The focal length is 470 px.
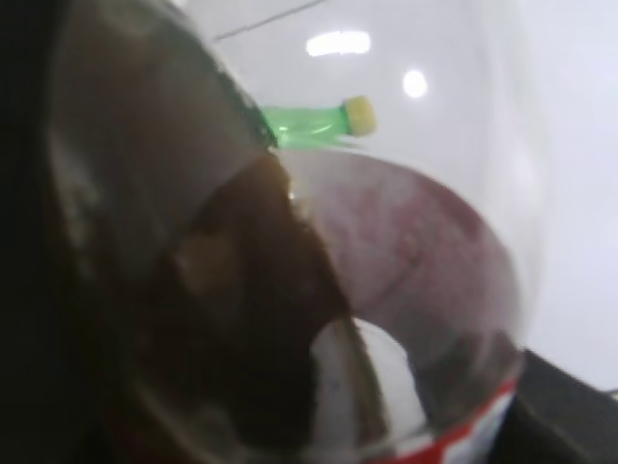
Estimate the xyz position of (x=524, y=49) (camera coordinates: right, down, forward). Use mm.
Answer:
(173, -133, 387)

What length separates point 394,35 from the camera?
41.4cm

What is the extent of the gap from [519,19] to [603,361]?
0.269 m

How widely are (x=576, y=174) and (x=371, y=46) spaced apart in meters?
0.195

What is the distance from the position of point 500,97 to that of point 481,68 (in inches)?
1.23

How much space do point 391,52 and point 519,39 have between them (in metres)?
0.103

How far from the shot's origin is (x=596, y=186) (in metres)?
0.349

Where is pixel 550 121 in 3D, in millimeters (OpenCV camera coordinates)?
(184, -71, 366)

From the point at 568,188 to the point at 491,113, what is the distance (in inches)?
3.35

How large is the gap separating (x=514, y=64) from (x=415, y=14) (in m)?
0.095

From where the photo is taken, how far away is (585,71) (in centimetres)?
36.6

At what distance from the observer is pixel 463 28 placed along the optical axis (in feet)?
1.354

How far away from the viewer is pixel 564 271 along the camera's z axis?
1.131 feet

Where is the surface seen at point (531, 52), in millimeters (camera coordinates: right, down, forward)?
(176, -129, 382)

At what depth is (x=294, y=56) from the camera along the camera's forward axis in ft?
1.381

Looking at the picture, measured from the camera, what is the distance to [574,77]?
36.7cm

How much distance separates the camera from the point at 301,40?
0.423m

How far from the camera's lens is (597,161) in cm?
35.2
